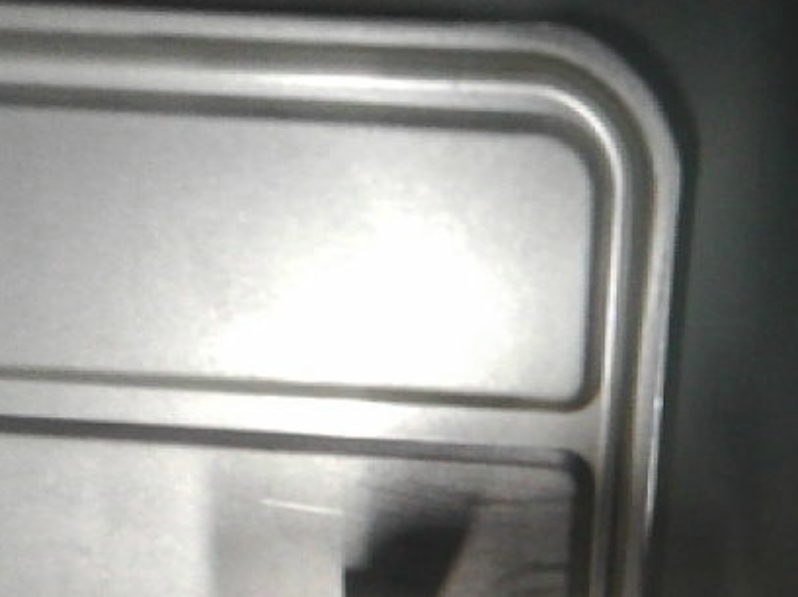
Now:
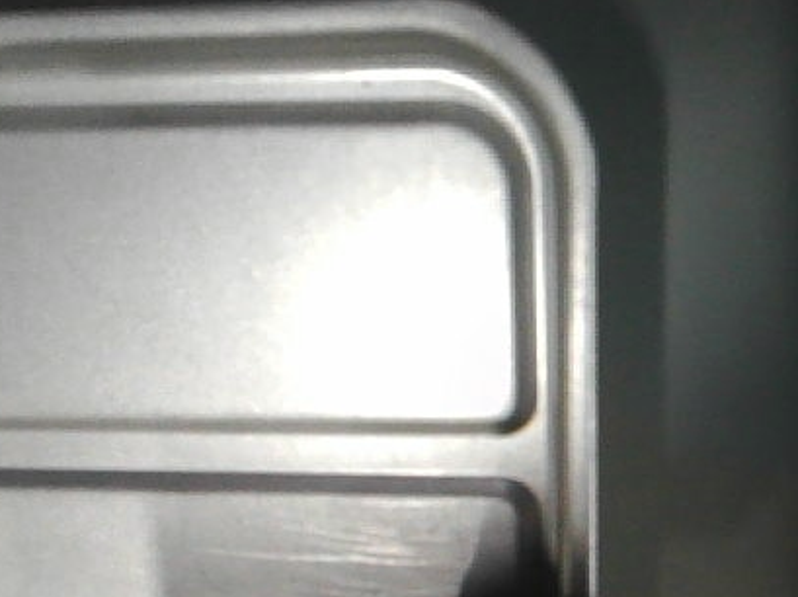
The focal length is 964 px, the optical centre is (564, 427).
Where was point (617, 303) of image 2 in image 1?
[678, 306]
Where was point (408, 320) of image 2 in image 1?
[487, 310]
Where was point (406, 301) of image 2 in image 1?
[487, 292]
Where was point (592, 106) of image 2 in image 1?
[674, 121]
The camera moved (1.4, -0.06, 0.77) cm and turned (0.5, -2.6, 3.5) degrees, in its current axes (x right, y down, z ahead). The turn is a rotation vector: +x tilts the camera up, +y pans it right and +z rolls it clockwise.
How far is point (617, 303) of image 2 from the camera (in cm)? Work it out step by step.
Match in image 1: (678, 306)
Lens distortion: small
Without the rotation = (678, 306) rotated by (-0.5, 2.6, -3.5) degrees = (715, 306)
Shift in x = 715 − 617 = 98 px
Pixels from centre = 715 − 564 = 151 px
Depth = (focal length × move right − pixels from centre × move ahead) / shift = (964 × 1.4 − 151 × 0.77) / 98 = (1349.6 − 116.27) / 98 = 1233.33 / 98 = 12.6 cm
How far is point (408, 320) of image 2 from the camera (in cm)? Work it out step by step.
Match in image 1: (487, 310)
Lens distortion: small
Without the rotation = (487, 310) rotated by (-0.5, 2.6, -3.5) degrees = (524, 322)
Shift in x = 524 − 408 = 116 px
Pixels from centre = 524 − 564 = -40 px
Depth = (focal length × move right − pixels from centre × move ahead) / shift = (964 × 1.4 − (-40) × 0.77) / 116 = (1349.6 − (-30.8)) / 116 = 1380.4 / 116 = 11.9 cm
